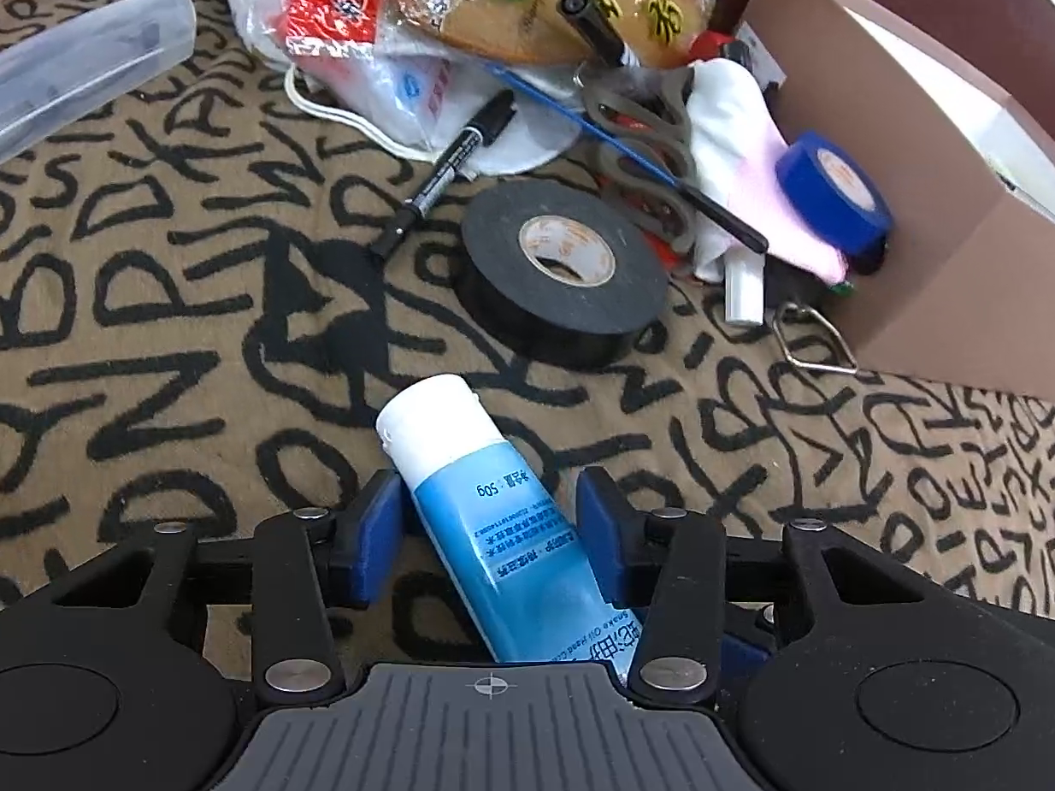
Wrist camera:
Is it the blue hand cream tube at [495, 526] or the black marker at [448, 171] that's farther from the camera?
the black marker
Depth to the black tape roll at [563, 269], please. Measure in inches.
8.8 in
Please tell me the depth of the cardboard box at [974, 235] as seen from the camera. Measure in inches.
7.9 in
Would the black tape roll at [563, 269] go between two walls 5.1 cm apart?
no
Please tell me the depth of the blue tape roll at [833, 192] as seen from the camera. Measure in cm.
23.2 cm
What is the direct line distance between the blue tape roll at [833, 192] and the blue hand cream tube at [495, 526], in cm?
19.9 cm
